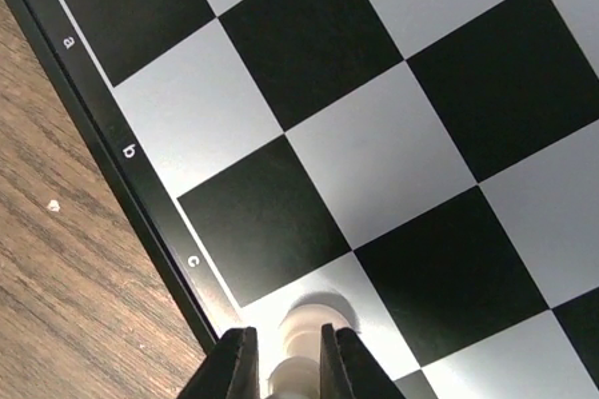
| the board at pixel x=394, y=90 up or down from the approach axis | up |
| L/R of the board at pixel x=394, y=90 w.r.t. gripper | right |
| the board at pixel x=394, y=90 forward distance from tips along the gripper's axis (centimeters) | 4.1 |
